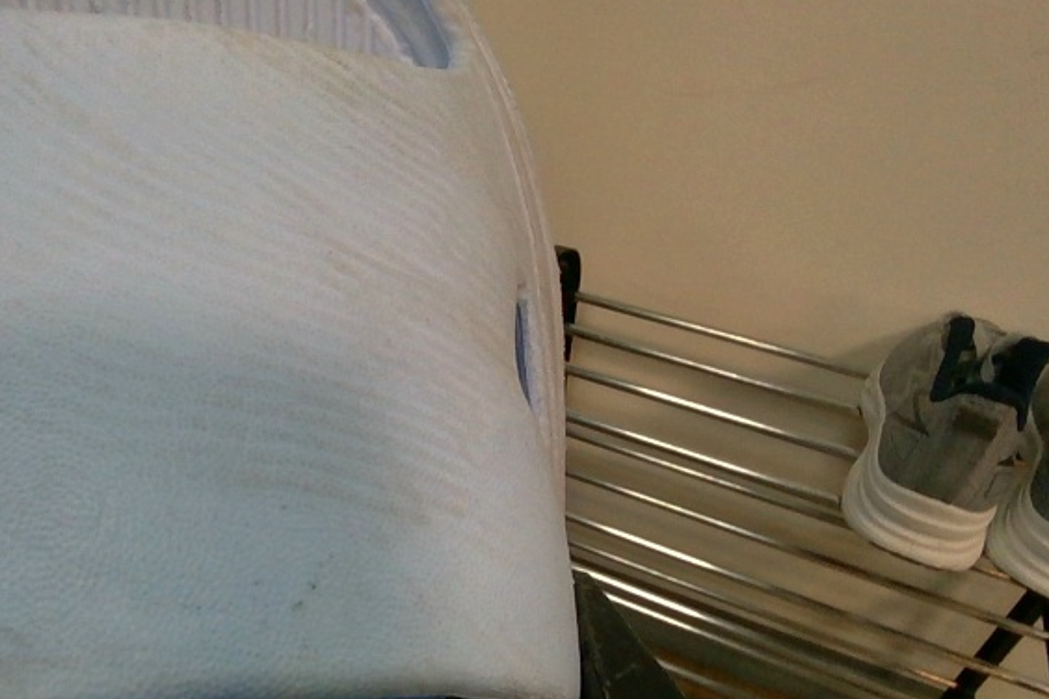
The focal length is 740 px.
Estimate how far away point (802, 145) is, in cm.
46.8
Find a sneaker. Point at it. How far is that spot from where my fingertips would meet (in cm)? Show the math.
Where the fingertips would meet: at (549, 598), depth ≈ 10.0 cm
Sneaker: at (947, 400), depth ≈ 41.7 cm
Forward = object depth - fingertip depth = 41.7 - 10.0 = 31.7 cm
Right of the fingertips ≈ 25.1 cm
Down from the fingertips ≈ -4.1 cm
Distance = sqrt(forward^2 + right^2 + down^2) = sqrt(31.7^2 + 25.1^2 + (-4.1)^2) = 40.6 cm
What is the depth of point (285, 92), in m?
0.077
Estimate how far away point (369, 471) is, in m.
0.068
